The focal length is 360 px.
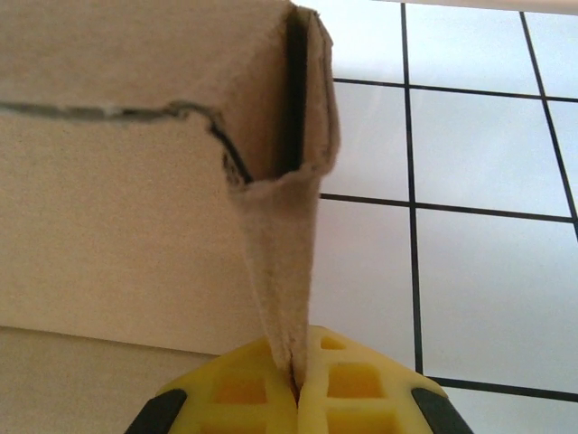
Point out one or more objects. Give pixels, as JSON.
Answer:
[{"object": "box panel", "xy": [117, 208]}]

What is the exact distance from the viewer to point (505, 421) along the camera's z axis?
17.1cm

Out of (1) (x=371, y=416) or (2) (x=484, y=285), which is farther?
(2) (x=484, y=285)

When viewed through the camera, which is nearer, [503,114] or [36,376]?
[36,376]

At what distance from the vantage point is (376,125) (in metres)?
0.248

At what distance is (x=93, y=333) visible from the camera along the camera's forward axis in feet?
0.559

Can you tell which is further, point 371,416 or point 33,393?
point 33,393

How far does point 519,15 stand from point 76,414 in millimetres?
416

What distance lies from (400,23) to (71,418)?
34.5 centimetres

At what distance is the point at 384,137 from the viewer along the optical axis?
9.57 inches

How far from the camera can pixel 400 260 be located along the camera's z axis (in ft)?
0.675

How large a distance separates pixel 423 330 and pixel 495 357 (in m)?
0.038

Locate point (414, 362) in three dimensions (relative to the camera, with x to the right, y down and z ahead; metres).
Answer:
(0.065, 0.073, 0.182)

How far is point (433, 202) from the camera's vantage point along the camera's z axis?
22.2cm

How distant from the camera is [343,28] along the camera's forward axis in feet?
0.953

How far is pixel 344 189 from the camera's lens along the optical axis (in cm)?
22.6

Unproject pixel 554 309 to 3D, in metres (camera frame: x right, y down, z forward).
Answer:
(0.146, 0.049, 0.194)

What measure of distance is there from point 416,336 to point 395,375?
134 millimetres
